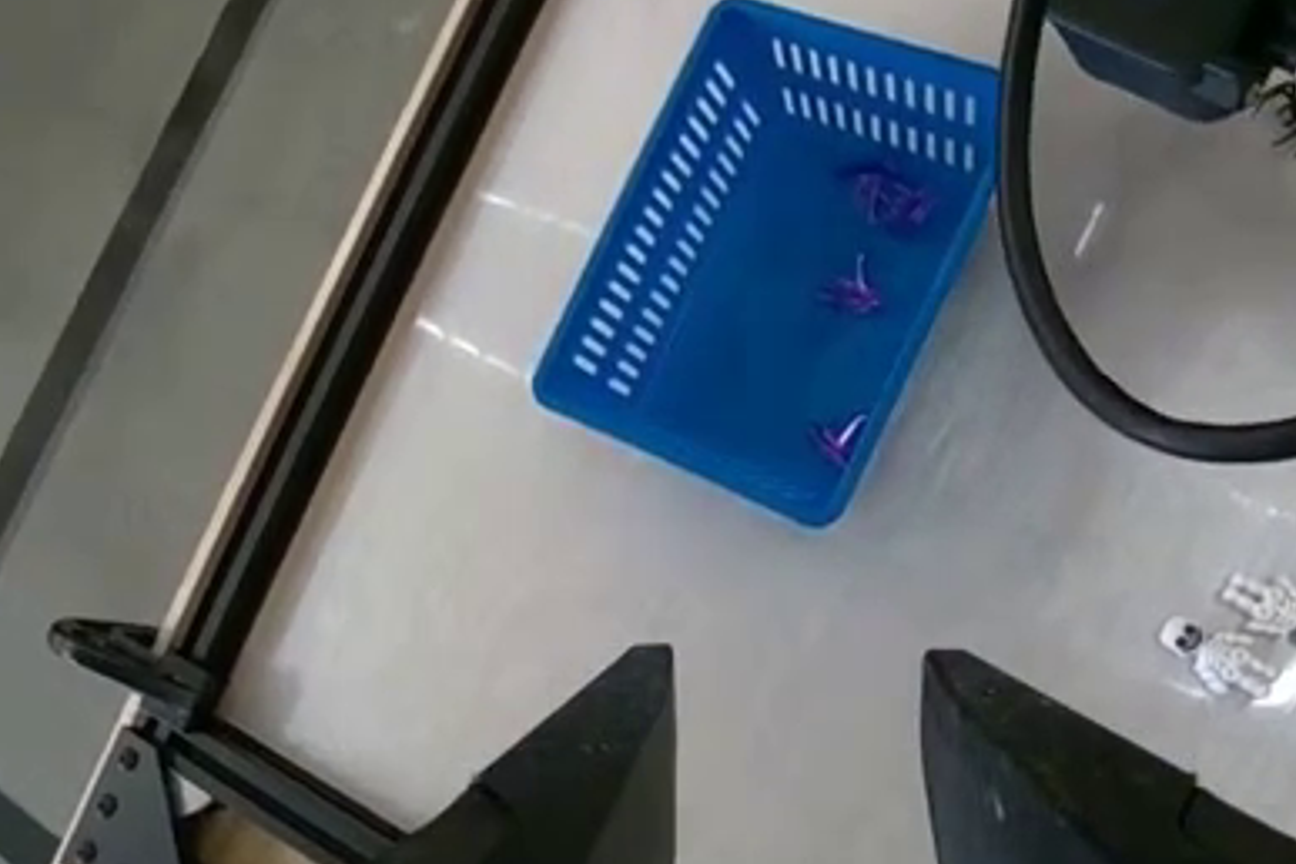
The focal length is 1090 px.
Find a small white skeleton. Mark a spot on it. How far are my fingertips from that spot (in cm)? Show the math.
Where the fingertips would meet: at (803, 695), depth ~ 11.0 cm
Small white skeleton: at (1224, 661), depth ~ 33.8 cm
Ahead = object depth - fingertip depth = 33.8 - 11.0 = 22.8 cm
Right of the fingertips ~ 15.3 cm
Down from the fingertips ~ 3.0 cm
Total distance = sqrt(ahead**2 + right**2 + down**2) = sqrt(22.8**2 + 15.3**2 + 3.0**2) = 27.6 cm
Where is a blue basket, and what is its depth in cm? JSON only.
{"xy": [795, 226], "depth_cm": 39.9}
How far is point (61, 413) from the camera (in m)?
1.604
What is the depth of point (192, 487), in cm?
150.5
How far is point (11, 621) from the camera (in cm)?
157.3
